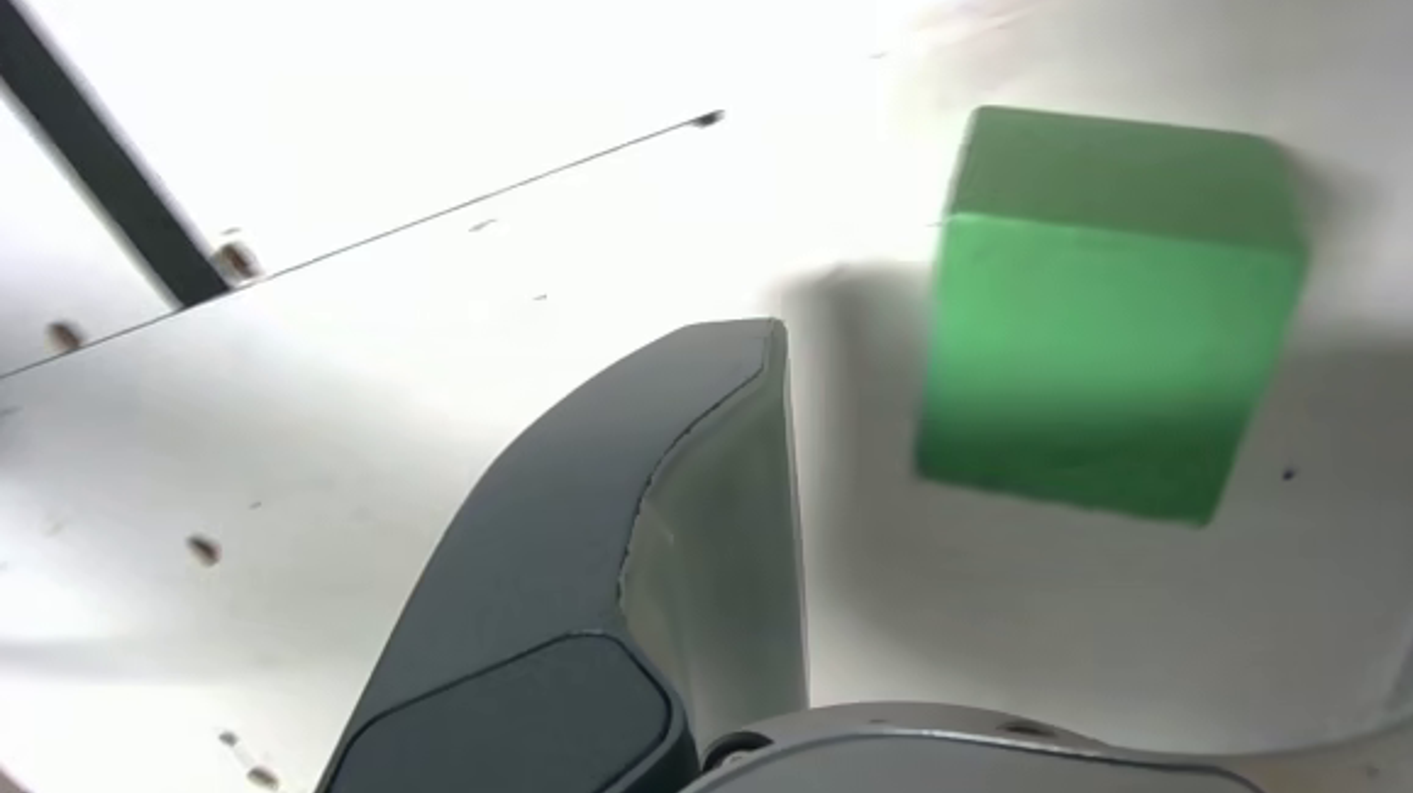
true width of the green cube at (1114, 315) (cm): 3.9
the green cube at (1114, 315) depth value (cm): 10.8
